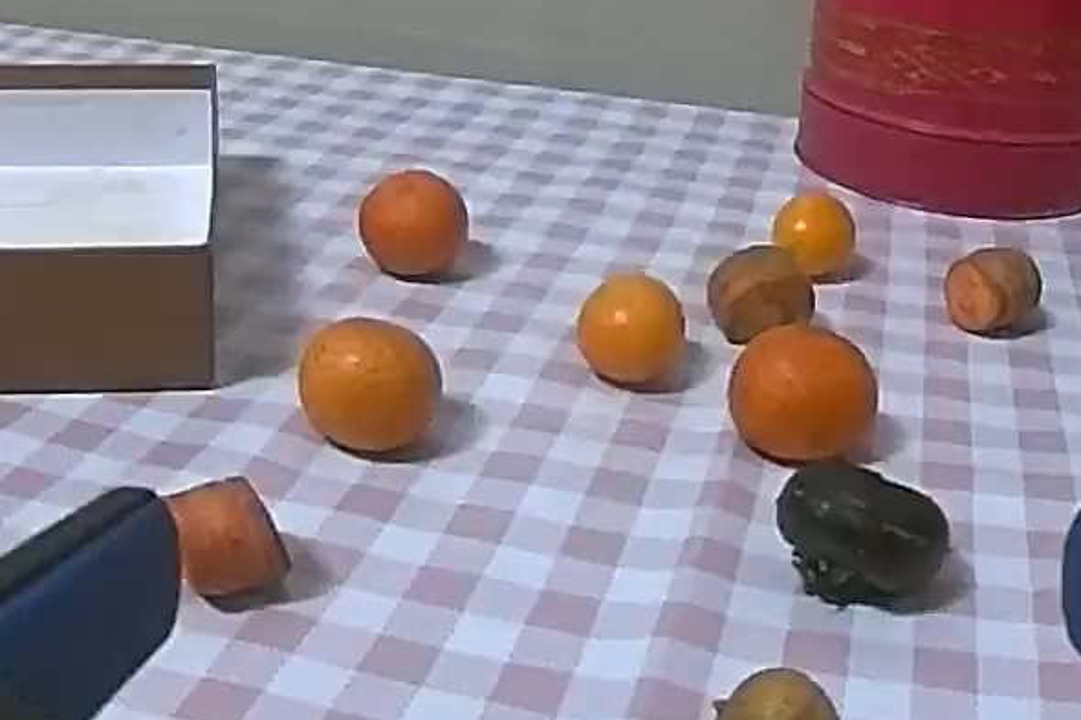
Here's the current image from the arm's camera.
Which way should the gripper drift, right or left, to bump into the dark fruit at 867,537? right
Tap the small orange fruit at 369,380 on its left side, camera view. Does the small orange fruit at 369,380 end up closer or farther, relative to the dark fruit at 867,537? closer
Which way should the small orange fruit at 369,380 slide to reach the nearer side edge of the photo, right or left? left
